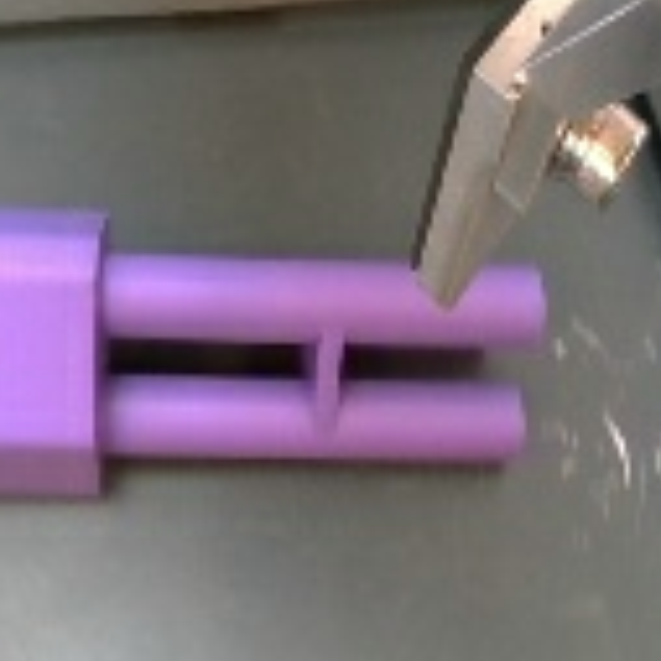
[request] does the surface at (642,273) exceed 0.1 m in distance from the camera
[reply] Yes.
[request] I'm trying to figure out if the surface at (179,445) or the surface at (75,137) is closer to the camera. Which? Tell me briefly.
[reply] The surface at (179,445), it seems.
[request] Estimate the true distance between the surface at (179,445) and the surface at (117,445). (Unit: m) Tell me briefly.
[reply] Looks like 0.016 m.
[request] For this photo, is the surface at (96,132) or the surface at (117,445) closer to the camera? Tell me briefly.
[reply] The surface at (117,445) is in front.
